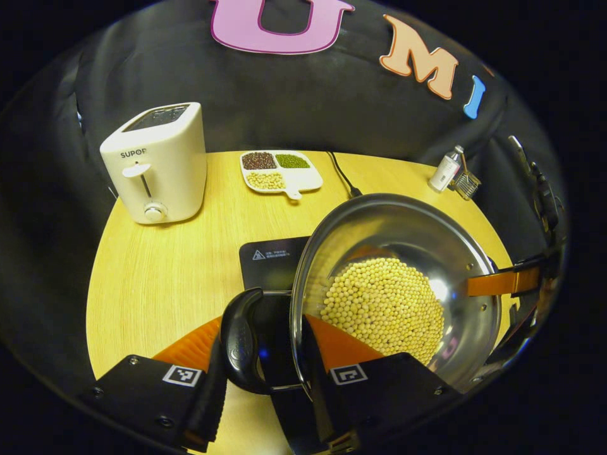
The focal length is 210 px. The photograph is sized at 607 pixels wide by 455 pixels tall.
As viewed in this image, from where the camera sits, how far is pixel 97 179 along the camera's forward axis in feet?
0.946

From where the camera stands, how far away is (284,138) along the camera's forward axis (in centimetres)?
44.6

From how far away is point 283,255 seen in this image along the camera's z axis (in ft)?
0.712

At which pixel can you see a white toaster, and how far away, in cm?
[158,164], 17.5 cm

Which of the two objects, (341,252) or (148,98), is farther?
(148,98)

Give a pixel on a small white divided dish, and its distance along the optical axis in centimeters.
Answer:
(281, 172), 38.3 centimeters

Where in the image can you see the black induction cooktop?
(269, 256)

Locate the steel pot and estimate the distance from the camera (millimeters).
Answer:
[398, 221], 216 millimeters

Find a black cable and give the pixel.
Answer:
(341, 177)

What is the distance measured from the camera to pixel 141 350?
0.130 metres

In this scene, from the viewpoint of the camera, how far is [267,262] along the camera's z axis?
20.7 cm

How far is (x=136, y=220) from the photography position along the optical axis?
227 mm

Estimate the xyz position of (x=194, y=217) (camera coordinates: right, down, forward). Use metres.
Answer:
(-0.165, -0.019, 0.276)

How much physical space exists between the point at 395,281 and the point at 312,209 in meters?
0.195

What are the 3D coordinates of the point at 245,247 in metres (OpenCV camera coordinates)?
(-0.063, 0.025, 0.212)

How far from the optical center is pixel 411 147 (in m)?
0.571

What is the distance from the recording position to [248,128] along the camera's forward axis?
0.396m

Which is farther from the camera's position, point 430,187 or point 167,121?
point 430,187

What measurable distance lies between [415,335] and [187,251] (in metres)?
0.313

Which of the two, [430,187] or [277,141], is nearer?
[277,141]

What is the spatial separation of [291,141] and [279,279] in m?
0.399

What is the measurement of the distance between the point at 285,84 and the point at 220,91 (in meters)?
0.136
